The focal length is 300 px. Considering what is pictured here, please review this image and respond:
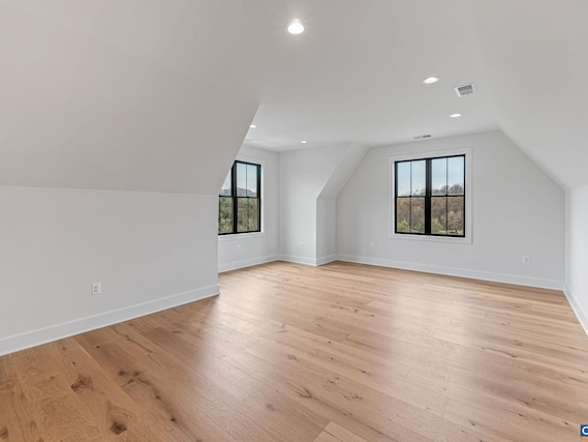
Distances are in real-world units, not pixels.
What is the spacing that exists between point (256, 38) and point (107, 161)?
1.77 meters

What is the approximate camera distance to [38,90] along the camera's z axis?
6.42 ft

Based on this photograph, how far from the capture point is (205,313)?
3.33 m

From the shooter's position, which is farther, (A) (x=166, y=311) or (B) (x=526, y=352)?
(A) (x=166, y=311)

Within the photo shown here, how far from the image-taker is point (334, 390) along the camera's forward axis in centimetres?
193

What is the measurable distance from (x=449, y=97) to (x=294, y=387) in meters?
3.22

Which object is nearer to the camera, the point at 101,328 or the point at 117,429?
the point at 117,429

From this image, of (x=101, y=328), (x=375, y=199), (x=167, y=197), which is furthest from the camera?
(x=375, y=199)

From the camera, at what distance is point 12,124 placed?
206cm

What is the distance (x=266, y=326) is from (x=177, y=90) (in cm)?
232

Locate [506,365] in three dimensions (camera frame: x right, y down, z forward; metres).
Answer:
(1.60, 1.09, 2.29)

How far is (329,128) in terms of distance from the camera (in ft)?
14.8

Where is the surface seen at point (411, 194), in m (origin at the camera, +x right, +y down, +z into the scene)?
(2.24, -0.51, 5.75)

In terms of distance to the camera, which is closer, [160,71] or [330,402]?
[330,402]

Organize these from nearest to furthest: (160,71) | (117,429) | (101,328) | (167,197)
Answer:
(117,429) < (160,71) < (101,328) < (167,197)

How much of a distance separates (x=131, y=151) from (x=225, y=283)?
2525mm

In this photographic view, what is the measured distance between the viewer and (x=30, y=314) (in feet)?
8.23

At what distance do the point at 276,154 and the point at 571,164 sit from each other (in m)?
4.84

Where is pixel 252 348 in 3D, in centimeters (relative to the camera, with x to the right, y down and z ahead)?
(-35, 107, 250)

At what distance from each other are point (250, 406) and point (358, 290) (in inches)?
110

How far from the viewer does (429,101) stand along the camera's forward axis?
11.1 ft

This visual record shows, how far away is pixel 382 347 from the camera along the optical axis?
2.56m

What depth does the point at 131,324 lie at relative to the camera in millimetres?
2995
